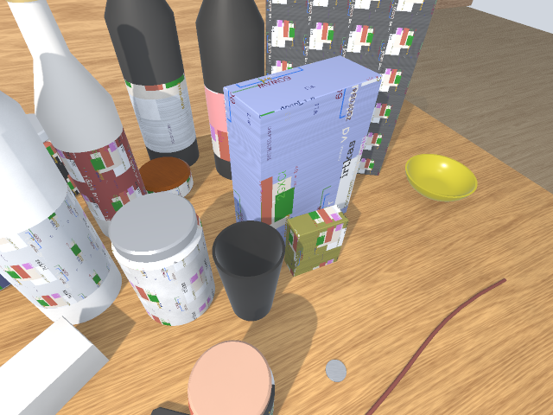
1. What's the distance from my viewpoint to the cup near (249, 258)?
Looks like 0.37 metres.
2. Any idea how far the cup near (249, 258) is from the jar near (164, 256)?
0.12 metres or so.
3. Tell me how far into the scene the can near (167, 175) sits, measured from the camera.
Approximately 0.49 metres.
4. How far away does the spot at (208, 183) sit from the point where this was shot?
Close to 0.54 metres.
5. Depth of the jar near (164, 256) from the viewer?
About 0.27 metres.
6. What's the depth of the spot at (18, 44) in this frame?
Its depth is about 0.63 metres.
7. The spot at (99, 252) and the spot at (171, 180): which is further from the camera?
The spot at (171, 180).
